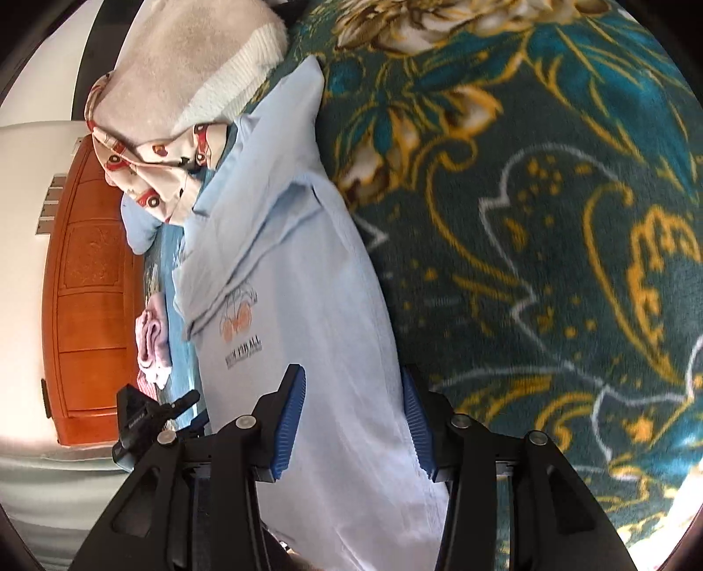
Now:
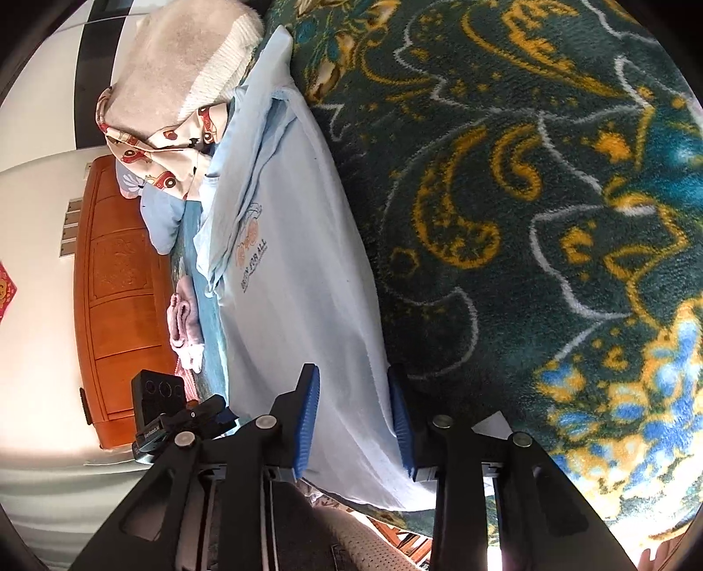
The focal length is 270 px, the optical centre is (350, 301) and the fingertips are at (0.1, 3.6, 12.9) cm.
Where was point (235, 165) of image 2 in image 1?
[229, 227]
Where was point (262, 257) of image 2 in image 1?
[255, 354]
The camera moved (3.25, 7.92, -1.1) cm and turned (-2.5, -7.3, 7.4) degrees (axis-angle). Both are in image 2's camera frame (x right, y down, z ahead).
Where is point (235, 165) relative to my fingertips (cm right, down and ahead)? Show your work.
Same point in image 1: (229, 227)
Lens distortion: too large to triangulate
Depth by eye ≈ 24.5 cm
Right of the camera ≈ -12.3 cm
Down from the camera ≈ -14.6 cm
From the fingertips = (right, down, depth) − fingertips = (-12.3, -14.6, 24.5) − (0.1, 3.6, 12.9) = (-12.4, -18.2, 11.6) cm
Would closing now pinch that exact spot? no
